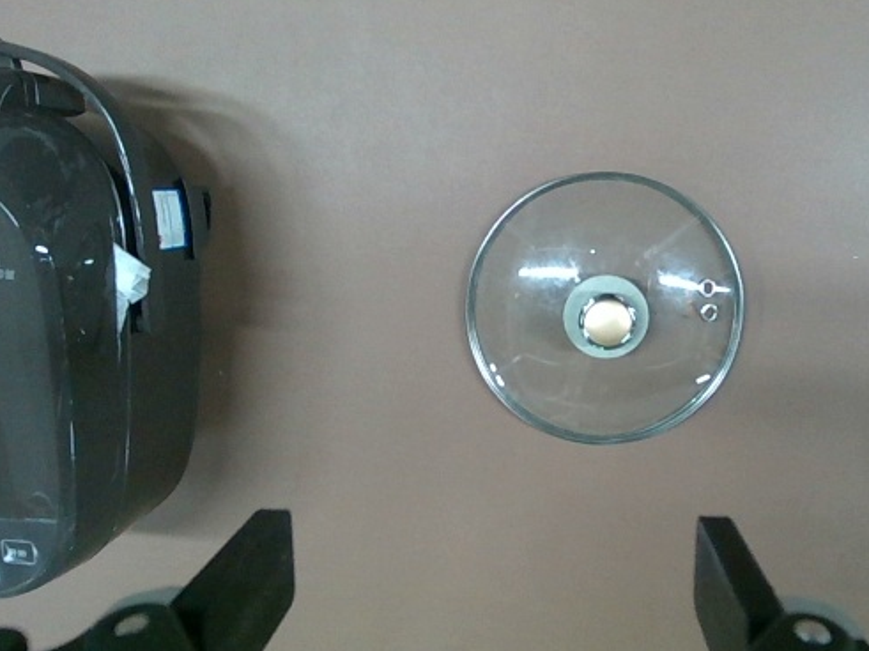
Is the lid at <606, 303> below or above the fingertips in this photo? above
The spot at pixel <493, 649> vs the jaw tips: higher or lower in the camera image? lower
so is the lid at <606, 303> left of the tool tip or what no
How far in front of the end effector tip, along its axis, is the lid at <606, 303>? roughly 0.383 m
